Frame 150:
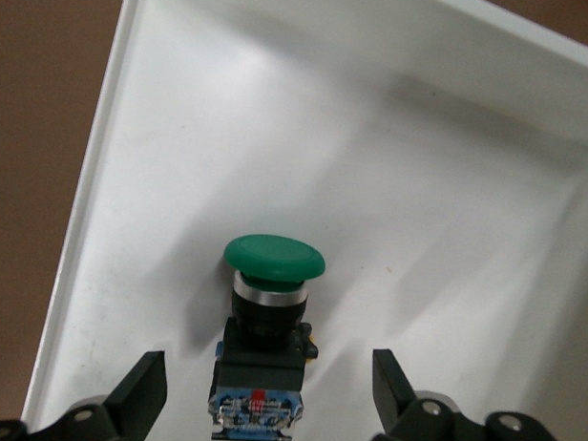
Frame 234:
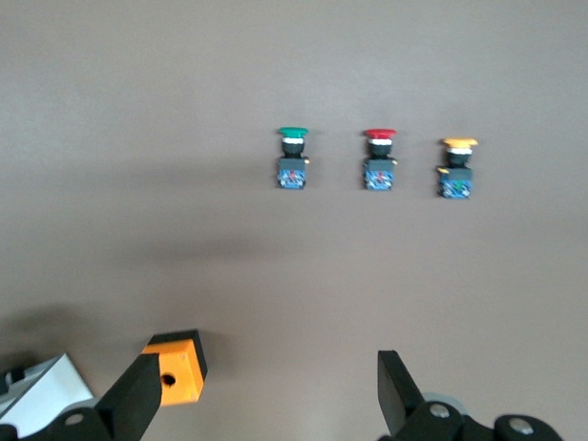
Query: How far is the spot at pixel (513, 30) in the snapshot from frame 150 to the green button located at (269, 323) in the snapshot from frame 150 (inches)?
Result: 4.6in
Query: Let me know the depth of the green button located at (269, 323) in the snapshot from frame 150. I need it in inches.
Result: 5.3in
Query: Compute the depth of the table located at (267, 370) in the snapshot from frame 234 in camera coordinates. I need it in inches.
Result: 22.6in
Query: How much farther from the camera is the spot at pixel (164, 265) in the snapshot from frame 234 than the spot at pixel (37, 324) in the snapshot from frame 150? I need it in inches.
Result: 11.7in
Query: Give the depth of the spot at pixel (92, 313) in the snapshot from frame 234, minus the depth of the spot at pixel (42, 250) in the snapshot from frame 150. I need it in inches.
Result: 12.8in
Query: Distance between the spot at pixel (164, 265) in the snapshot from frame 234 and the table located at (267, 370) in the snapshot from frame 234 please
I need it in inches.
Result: 9.0in
